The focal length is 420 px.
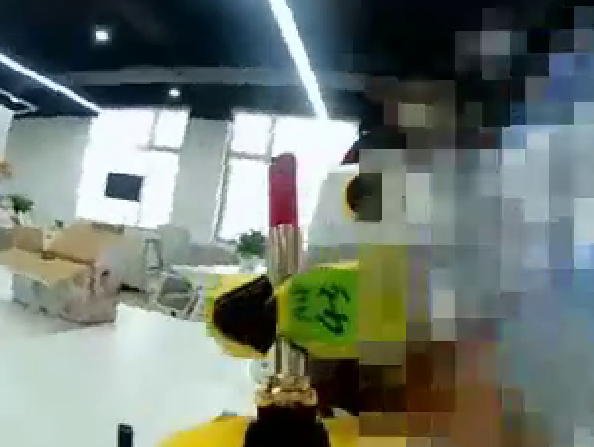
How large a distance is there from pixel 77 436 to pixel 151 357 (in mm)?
309

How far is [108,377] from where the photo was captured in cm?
50.8

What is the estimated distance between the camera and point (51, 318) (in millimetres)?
717

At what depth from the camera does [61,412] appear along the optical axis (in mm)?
367

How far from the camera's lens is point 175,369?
0.610 metres

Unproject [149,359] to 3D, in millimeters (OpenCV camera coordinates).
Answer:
(-241, 226, 627)

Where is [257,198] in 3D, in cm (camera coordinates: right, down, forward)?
(-47.6, -29.6, 500.7)

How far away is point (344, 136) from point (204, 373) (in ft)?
15.164

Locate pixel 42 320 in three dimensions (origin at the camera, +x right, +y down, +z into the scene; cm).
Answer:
(-49.9, 19.3, 68.5)

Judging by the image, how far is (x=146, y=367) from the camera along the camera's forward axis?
58.9 cm

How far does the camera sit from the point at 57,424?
339 mm

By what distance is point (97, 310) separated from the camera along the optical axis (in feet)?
2.533

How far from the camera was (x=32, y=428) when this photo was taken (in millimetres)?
312

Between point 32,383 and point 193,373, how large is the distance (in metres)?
0.260

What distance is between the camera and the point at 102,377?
1.640 ft
